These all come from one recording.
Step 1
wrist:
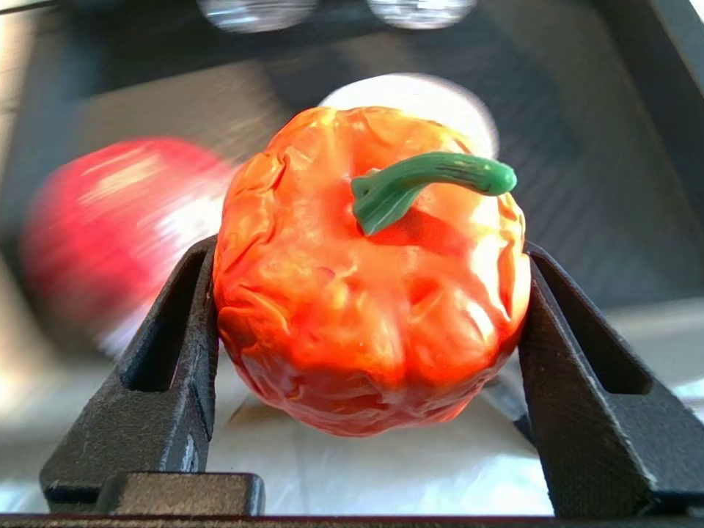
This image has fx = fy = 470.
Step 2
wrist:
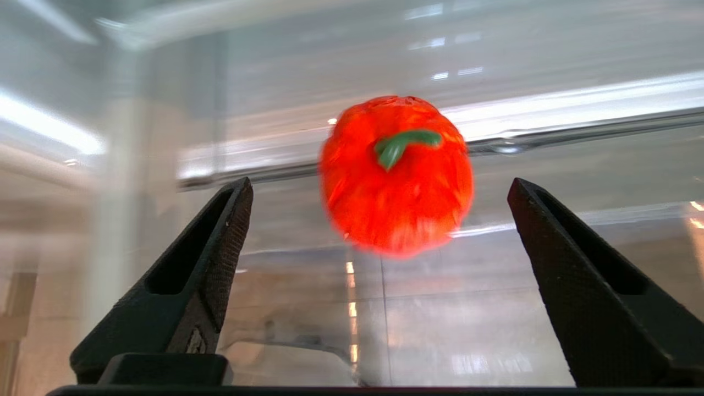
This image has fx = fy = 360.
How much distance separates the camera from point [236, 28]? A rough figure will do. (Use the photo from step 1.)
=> Point [236, 28] has a depth from the camera of 35 centimeters.
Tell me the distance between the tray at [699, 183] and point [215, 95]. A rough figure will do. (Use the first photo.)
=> The direct distance between the tray at [699, 183] and point [215, 95] works out to 32 centimeters.
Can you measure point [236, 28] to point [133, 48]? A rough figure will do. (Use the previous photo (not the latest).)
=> The distance from point [236, 28] to point [133, 48] is 8 centimeters.
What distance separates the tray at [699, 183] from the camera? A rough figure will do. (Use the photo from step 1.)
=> The distance from the camera to the tray at [699, 183] is 30 centimeters.
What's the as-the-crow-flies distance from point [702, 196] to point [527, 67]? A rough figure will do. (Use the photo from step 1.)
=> The estimated distance from point [527, 67] to point [702, 196] is 14 centimeters.
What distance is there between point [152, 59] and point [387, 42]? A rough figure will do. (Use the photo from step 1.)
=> The vector from point [152, 59] to point [387, 42] has a length of 17 centimeters.
